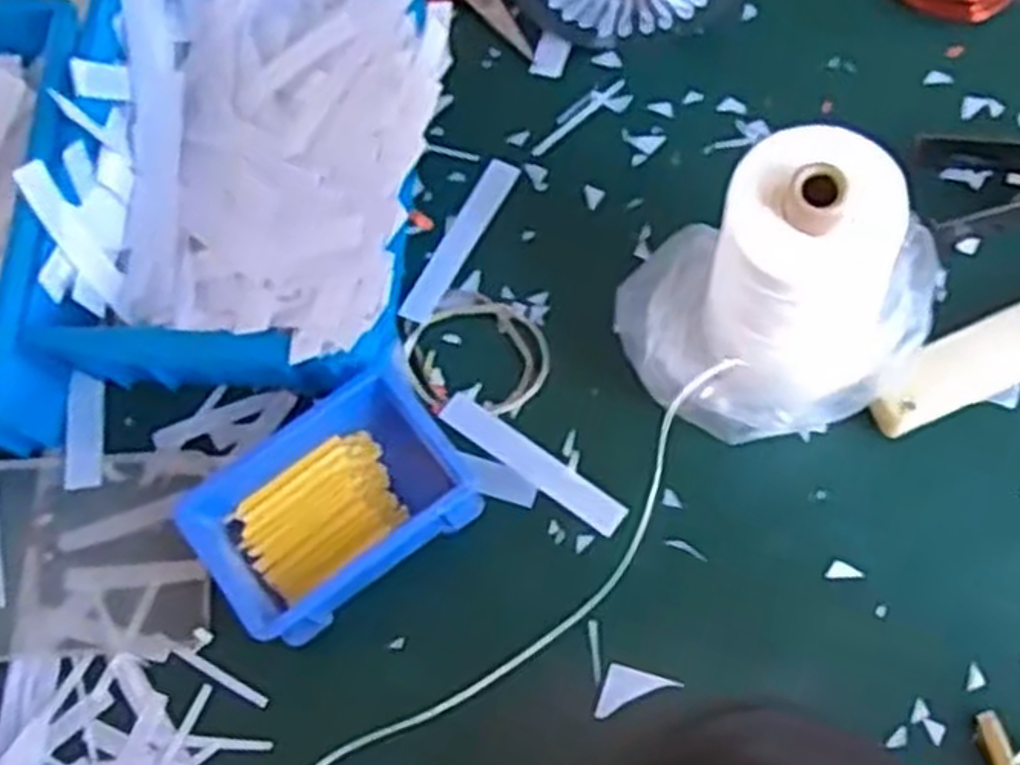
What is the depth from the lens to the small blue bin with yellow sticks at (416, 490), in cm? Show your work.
Edge pixels: (216, 592), (441, 433)
Physical size across the line of sight ≈ 15.9 cm
Apparent size = sqrt((441 - 216)^2 + (592 - 433)^2) = 276 px
Focal length ≈ 1060 px
Distance from the camera = focal length * physical size / apparent size = 1060 * 15.9 / 276 = 61.1 cm
